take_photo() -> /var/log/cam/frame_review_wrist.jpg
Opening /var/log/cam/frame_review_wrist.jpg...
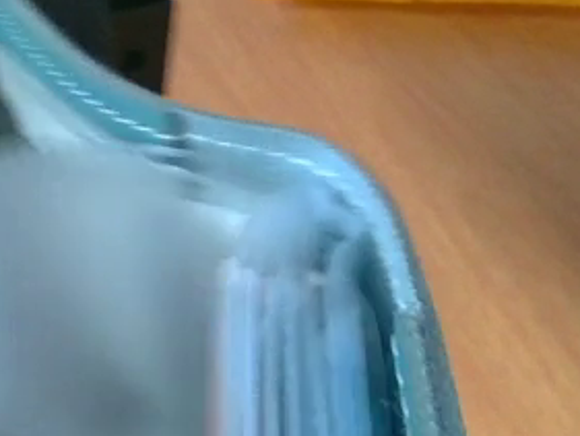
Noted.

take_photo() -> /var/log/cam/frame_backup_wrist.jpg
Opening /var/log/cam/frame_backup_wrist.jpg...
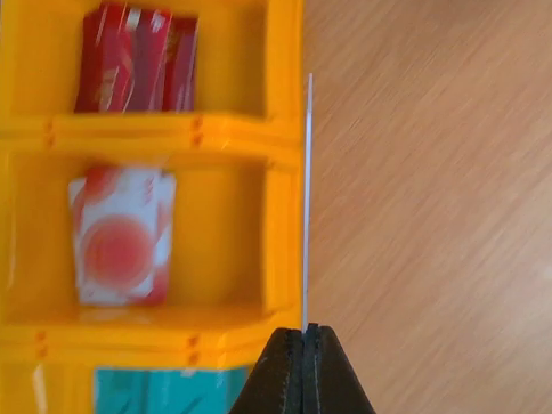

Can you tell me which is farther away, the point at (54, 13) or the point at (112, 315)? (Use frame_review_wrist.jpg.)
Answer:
the point at (54, 13)
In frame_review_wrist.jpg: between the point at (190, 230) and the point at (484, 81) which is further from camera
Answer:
the point at (484, 81)
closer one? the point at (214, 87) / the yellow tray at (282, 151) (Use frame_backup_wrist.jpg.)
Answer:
the yellow tray at (282, 151)
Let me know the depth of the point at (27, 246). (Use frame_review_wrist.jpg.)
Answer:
80 mm
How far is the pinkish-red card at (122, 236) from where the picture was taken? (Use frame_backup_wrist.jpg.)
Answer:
315 mm
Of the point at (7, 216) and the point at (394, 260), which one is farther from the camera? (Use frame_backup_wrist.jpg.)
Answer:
the point at (394, 260)
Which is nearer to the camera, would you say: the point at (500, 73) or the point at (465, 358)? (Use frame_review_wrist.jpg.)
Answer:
the point at (465, 358)
